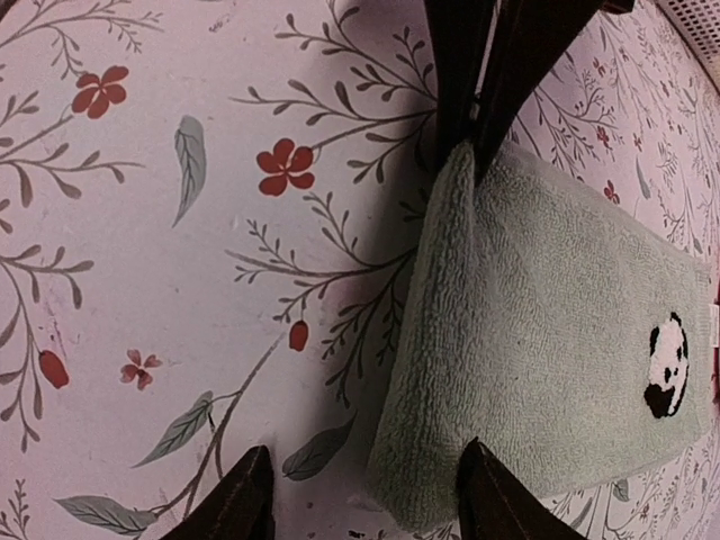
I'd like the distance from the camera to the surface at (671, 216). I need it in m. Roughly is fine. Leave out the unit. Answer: 0.21
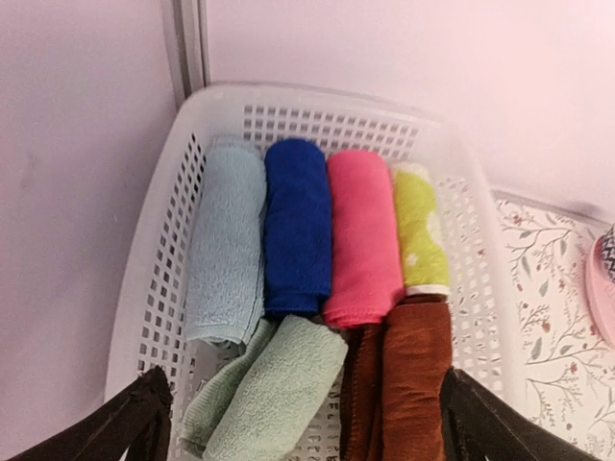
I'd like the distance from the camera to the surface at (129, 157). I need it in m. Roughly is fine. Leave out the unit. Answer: 0.23
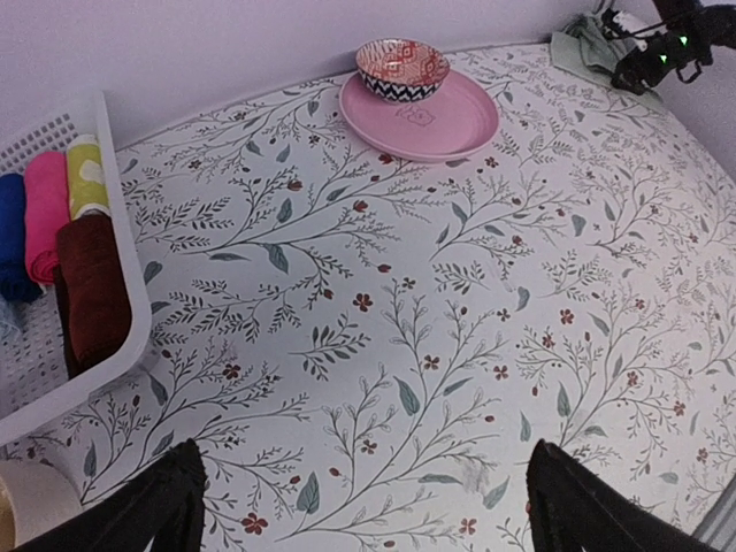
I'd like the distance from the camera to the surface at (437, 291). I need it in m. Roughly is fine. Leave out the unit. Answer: 0.35
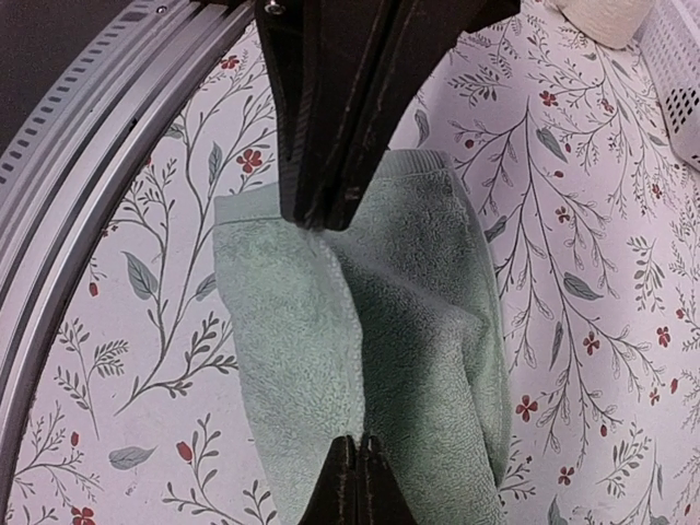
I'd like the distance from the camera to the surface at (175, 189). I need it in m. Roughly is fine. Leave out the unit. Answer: 0.20
